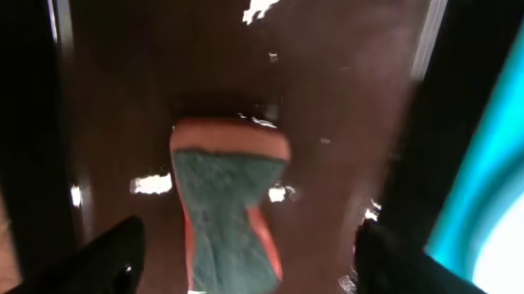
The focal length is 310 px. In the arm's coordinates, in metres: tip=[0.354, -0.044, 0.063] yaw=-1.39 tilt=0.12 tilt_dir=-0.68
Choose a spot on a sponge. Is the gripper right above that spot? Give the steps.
Sponge: at (227, 193)
Where the gripper would land: (240, 164)
Error right in the image ≈ -0.006 m
Error up in the image ≈ -0.015 m
Image right, in the arm's axes = (cos(yaw), sin(yaw)) = (cos(-1.39), sin(-1.39)) = (0.180, -0.984)
Image up, in the arm's axes = (-sin(yaw), cos(yaw)) = (0.984, 0.180)
Move = error right × image right + error up × image up = -0.006 × (0.180, -0.984) + (-0.015) × (0.984, 0.180) = (-0.016, 0.003) m
New position = tip + move = (0.354, -0.044) + (-0.016, 0.003) = (0.338, -0.041) m
Length of the move = √((-0.016)² + 0.003²) = 0.016 m
Lined up (within 0.02 m)? 0.016 < 0.02, so yes
